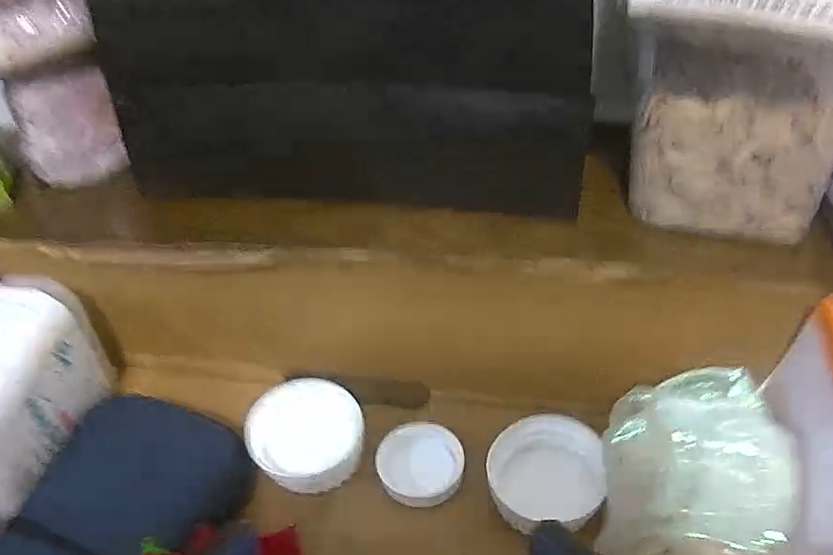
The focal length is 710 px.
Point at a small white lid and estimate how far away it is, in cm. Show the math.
Pixel: (421, 458)
Edge pixels: (376, 464), (463, 464)
Size in pixels = 463 - 376 = 87 px
Actual size ~ 3.0 cm
Depth = focal length * actual size / size in pixels = 710 * 3.0 / 87 = 24.5 cm
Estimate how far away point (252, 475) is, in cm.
23.8
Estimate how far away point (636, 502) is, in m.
0.189
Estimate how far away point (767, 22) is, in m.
0.199
